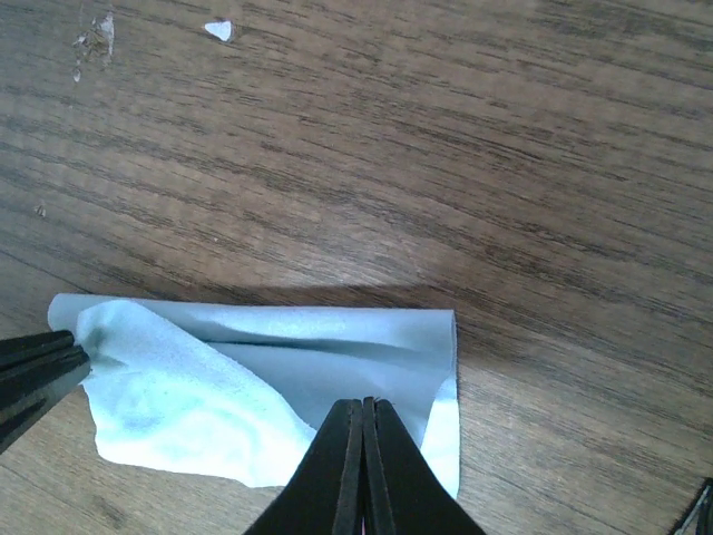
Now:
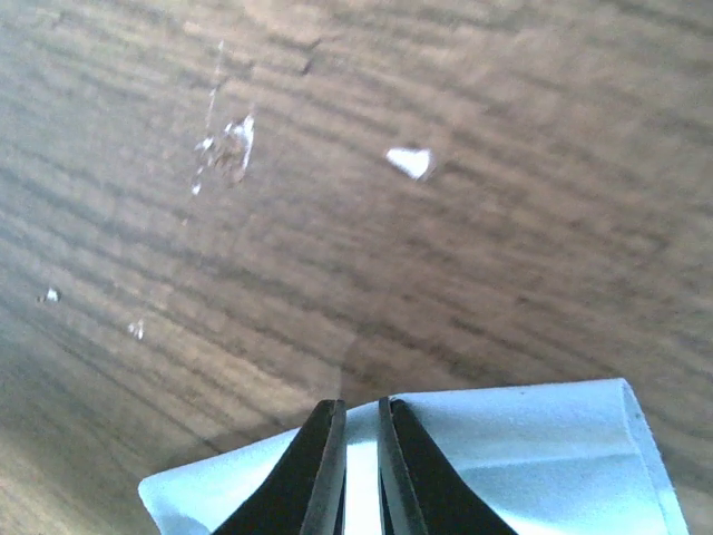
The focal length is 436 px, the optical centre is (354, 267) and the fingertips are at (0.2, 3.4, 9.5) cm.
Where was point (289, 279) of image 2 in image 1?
[150, 137]
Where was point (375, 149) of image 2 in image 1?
[197, 25]
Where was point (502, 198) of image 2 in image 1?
[279, 47]
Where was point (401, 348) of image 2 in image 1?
[231, 175]
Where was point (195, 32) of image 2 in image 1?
out of view
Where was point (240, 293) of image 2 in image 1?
[116, 158]
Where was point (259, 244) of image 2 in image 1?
[126, 114]
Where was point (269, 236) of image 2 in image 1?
[133, 106]
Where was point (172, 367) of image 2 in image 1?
[71, 236]
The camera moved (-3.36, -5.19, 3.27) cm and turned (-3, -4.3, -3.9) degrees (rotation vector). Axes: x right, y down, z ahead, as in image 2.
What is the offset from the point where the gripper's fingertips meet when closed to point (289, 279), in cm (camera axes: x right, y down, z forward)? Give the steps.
Same point in image 1: (150, 137)
Lens distortion: small
Corrected for the turn = (150, 137) rotated by (3, 4.3, 3.9) degrees = (195, 104)
Disparity in y = 104 - 279 = -175 px
Pixels from centre = 104 - 267 = -163 px
Depth = (focal length * move down - pixels from centre * move ahead) / disparity = (436 * (-5.19) - (-163) * 3.27) / (-175) = (-2262.84 - (-533.01)) / (-175) = -1729.83 / (-175) = 9.9 cm
Right of the camera = (x - centre x) * depth / focal length = (289 - 354) * 9.9 / 436 = -1.5 cm
Down from the camera = (y - centre y) * depth / focal length = (279 - 267) * 9.9 / 436 = 0.3 cm
From the fingertips = (right, down, depth) - fingertips = (-1.5, 0.3, 9.9) - (0.2, 3.4, 9.5) = (-1.7, -3.1, 0.4) cm
Would closing now pinch that exact spot? no
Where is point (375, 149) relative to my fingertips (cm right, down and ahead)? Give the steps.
Same point in image 1: (197, 25)
Lens distortion: small
Corrected for the turn = (197, 25) rotated by (3, 4.3, 3.9) degrees = (246, -9)
Disparity in y = -9 - 149 = -158 px
Pixels from centre = -9 - 267 = -276 px
Depth = (focal length * move down - pixels from centre * move ahead) / disparity = (436 * (-5.19) - (-276) * 3.27) / (-158) = (-2262.84 - (-902.52)) / (-158) = -1360.32 / (-158) = 8.6 cm
Right of the camera = (x - centre x) * depth / focal length = (375 - 354) * 8.6 / 436 = 0.4 cm
Down from the camera = (y - centre y) * depth / focal length = (149 - 267) * 8.6 / 436 = -2.3 cm
From the fingertips = (right, down, depth) - fingertips = (0.4, -2.3, 8.6) - (0.2, 3.4, 9.5) = (0.2, -5.7, -0.9) cm
Would closing now pinch that exact spot? no
